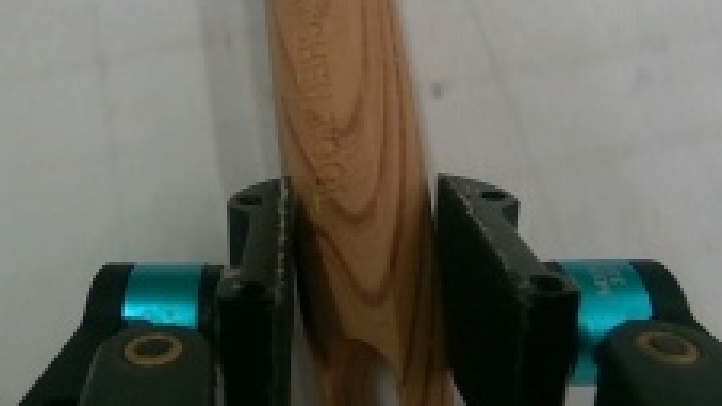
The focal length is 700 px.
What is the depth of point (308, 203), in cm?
9.2
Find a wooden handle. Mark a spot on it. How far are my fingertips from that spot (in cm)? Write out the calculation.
Where the fingertips would meet: at (347, 250), depth ~ 11.2 cm
Wooden handle: at (337, 59), depth ~ 9.6 cm
Forward = object depth - fingertip depth = 9.6 - 11.2 = -1.6 cm
Right of the fingertips ~ -0.3 cm
Down from the fingertips ~ -2.7 cm
Straight-line distance = sqrt(forward**2 + right**2 + down**2) = sqrt((-1.6)**2 + (-0.3)**2 + (-2.7)**2) = 3.2 cm
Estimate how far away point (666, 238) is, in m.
0.115
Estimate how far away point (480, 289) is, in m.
0.076
